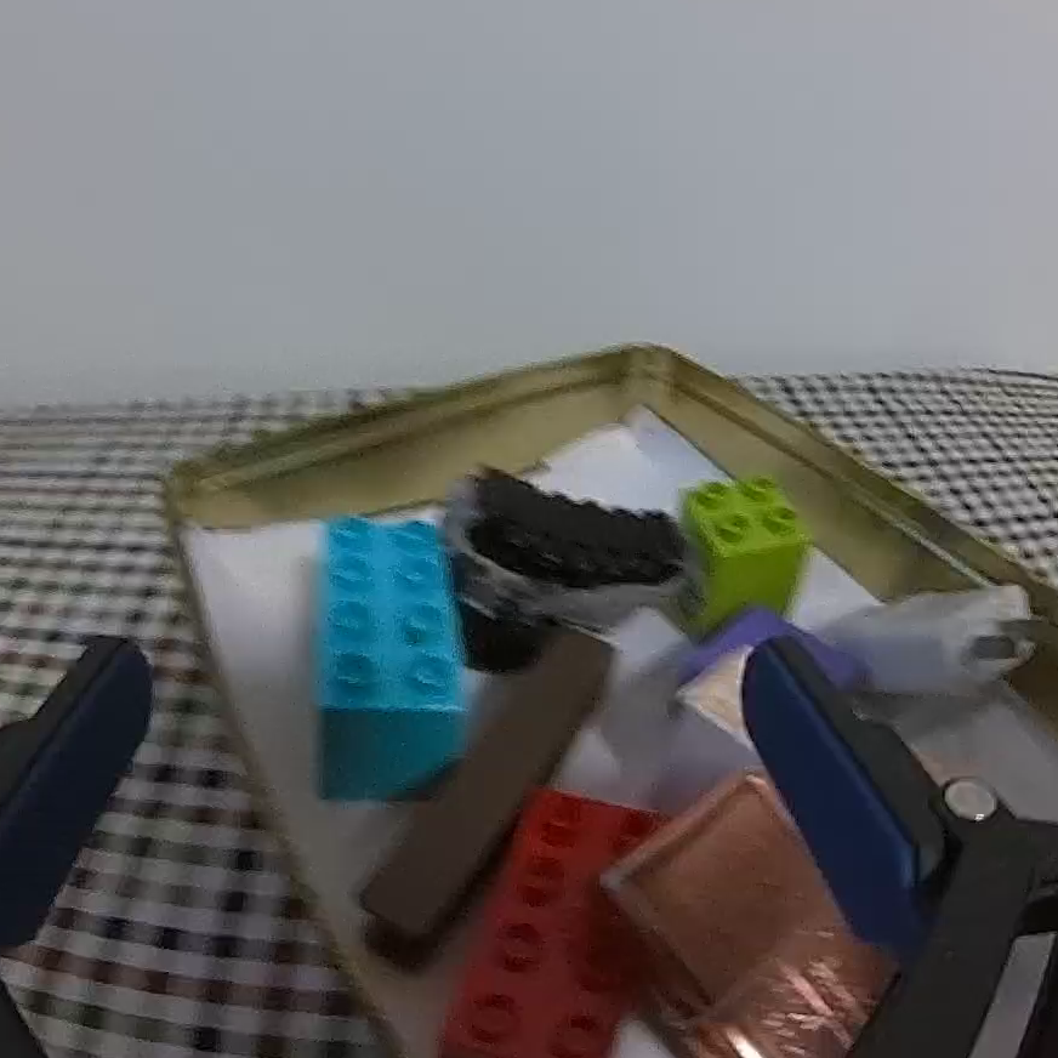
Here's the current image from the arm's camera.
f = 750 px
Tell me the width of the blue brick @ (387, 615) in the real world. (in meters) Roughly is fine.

Close to 0.03 meters.

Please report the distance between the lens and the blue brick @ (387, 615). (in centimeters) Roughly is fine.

Its depth is about 17 centimeters.

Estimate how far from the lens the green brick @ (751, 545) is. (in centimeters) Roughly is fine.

I'd say 20 centimeters.

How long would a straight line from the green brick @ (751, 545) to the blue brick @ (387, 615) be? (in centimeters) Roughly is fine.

It's about 11 centimeters.

